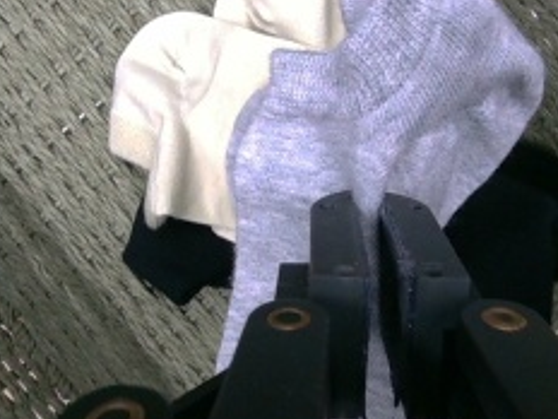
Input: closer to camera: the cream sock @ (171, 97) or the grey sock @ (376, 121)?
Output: the grey sock
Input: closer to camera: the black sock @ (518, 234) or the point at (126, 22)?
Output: the black sock @ (518, 234)
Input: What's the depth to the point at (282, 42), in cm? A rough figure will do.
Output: around 20 centimeters
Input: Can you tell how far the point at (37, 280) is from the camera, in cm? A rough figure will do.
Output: around 25 centimeters
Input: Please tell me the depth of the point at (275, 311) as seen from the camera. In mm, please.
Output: around 74 millimeters
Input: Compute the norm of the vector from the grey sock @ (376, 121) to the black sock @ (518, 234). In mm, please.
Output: around 103 millimeters
